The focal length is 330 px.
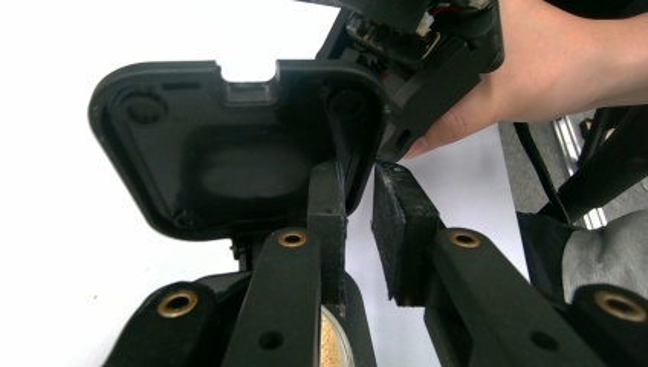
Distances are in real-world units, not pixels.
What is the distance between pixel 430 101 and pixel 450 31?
0.089 ft

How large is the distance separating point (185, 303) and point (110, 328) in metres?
0.165

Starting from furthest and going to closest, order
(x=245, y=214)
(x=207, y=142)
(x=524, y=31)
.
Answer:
(x=524, y=31) → (x=245, y=214) → (x=207, y=142)

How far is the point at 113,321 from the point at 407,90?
0.198 meters

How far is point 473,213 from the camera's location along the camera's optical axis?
0.827 feet

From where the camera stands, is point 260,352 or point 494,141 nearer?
point 260,352

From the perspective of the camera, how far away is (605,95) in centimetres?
17.4

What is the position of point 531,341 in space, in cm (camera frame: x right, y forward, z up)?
(3.0, 4.7, -2.3)

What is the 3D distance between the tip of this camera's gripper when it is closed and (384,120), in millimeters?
33

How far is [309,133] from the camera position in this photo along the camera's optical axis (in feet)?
0.280

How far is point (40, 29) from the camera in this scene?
27.3 cm

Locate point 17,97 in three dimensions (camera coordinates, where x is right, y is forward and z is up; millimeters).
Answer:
(-225, 242, 64)

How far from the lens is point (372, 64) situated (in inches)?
6.13

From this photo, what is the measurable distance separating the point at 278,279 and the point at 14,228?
22.8cm

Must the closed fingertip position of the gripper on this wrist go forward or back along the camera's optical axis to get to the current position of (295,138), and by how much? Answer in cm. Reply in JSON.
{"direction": "back", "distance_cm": 2.6}

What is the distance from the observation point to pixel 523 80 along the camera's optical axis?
0.518 ft

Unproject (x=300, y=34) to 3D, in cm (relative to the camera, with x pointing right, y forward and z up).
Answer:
(-2.3, 31.3, 14.2)

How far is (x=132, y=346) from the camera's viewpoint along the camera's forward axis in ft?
0.165

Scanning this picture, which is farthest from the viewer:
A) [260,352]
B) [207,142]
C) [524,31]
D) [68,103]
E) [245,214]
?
[68,103]

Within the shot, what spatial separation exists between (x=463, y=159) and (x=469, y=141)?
21 mm

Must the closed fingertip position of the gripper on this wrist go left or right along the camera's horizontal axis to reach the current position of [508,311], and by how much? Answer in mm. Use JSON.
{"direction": "right", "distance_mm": 20}

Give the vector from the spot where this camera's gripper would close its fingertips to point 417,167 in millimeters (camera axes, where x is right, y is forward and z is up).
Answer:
(65, 153, 15)

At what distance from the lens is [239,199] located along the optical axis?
0.098 meters

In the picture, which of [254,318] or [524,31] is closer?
[254,318]

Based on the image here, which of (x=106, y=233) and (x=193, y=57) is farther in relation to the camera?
(x=193, y=57)

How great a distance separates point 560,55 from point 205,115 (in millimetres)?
168

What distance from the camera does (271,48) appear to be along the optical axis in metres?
0.300
